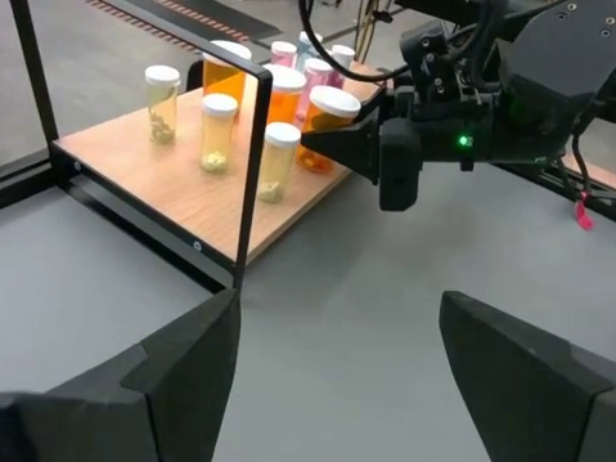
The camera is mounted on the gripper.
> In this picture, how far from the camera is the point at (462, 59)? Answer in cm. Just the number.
30.2
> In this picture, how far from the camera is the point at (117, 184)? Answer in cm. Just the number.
32.1
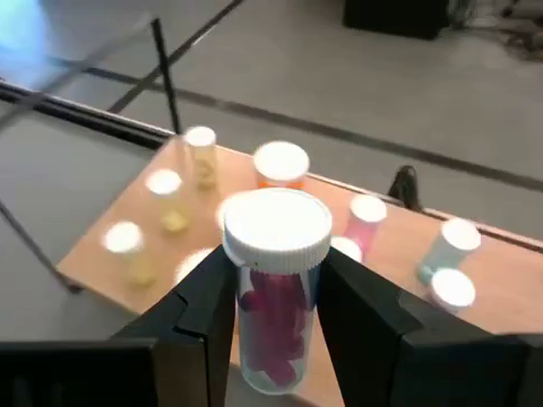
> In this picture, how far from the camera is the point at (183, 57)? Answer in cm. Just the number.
221.4
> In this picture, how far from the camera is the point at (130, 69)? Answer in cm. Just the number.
211.4
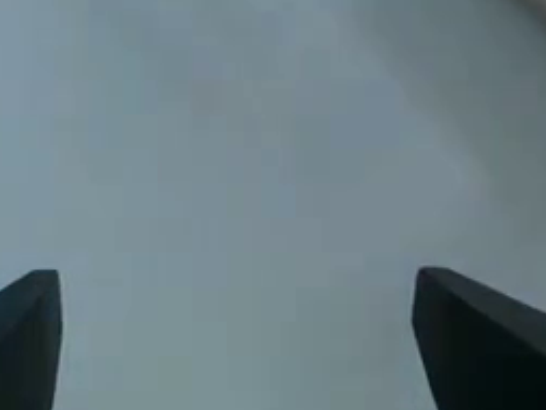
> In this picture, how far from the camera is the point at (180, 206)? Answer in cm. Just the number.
33.0
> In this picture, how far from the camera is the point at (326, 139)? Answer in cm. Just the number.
32.6
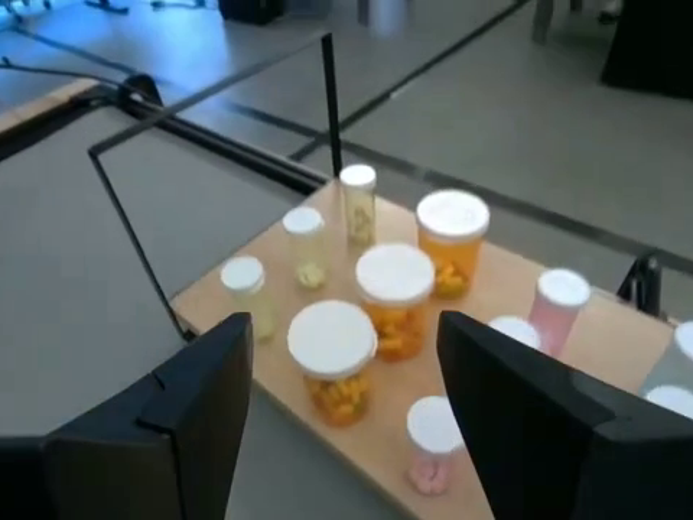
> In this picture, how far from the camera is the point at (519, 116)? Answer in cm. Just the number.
218.3
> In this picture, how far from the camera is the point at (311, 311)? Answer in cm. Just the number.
25.1
